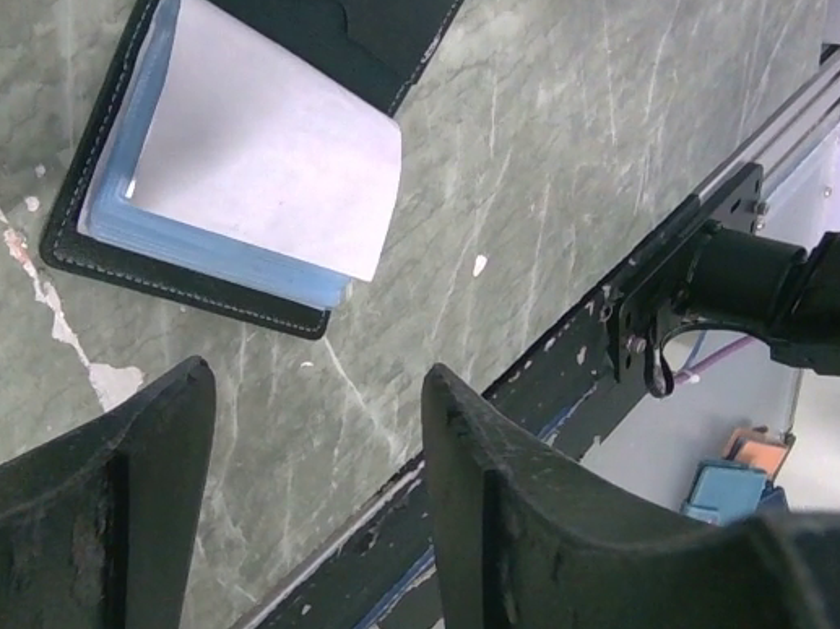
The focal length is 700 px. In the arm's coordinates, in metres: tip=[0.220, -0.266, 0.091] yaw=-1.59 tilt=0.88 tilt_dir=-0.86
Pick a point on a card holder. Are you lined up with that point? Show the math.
Card holder: at (285, 90)
Where the gripper would land if it went straight down: (139, 276)
Error right in the image ≈ 0.043 m
Error up in the image ≈ 0.053 m
Image right, in the arm's axes = (cos(yaw), sin(yaw)) = (cos(-1.59), sin(-1.59)) = (-0.019, -1.000)
Image up, in the arm's axes = (-sin(yaw), cos(yaw)) = (1.000, -0.019)
Move = error right × image right + error up × image up = 0.043 × (-0.019, -1.000) + 0.053 × (1.000, -0.019) = (0.052, -0.044) m
Target = tip + move = (0.220, -0.266) + (0.052, -0.044) = (0.272, -0.310) m
Distance to move = √(0.052² + (-0.044)²) = 0.068 m
Lined up (within 0.02 m)? 0.068 ≥ 0.02, so no
